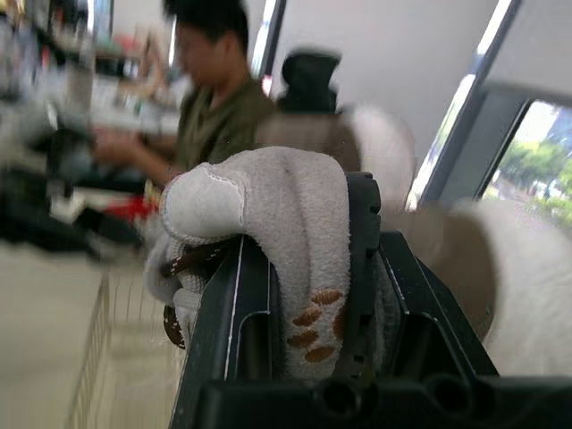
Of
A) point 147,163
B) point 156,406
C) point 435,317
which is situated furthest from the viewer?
point 147,163

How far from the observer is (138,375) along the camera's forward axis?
358 millimetres

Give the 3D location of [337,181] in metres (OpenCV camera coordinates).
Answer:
(0.010, -0.007, 0.074)

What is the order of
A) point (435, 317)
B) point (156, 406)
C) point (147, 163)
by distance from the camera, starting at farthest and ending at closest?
1. point (147, 163)
2. point (156, 406)
3. point (435, 317)

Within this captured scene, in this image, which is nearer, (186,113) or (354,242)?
(354,242)

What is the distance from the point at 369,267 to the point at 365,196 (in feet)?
0.056

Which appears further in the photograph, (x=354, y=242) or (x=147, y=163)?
(x=147, y=163)

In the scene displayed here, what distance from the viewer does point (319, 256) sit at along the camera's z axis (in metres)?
0.067

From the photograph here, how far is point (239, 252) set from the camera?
0.225 ft

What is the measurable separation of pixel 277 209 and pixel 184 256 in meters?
0.031

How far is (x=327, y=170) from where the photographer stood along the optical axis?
0.075m

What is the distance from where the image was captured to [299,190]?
2.80 inches

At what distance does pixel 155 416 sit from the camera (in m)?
0.326

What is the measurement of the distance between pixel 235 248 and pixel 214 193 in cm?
1.2

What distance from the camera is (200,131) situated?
2.958 feet

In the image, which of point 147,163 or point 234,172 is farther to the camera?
point 147,163

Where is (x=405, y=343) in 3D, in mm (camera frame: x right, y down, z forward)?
(21, 23, 63)

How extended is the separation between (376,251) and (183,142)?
0.920m

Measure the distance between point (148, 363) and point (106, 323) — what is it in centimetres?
7.4

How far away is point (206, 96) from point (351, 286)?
3.053 feet

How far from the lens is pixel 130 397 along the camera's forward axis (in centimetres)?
33.6

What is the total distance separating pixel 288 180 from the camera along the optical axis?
7.2cm

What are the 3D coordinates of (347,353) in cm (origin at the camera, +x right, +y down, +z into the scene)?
(1.2, 2.8, 7.0)
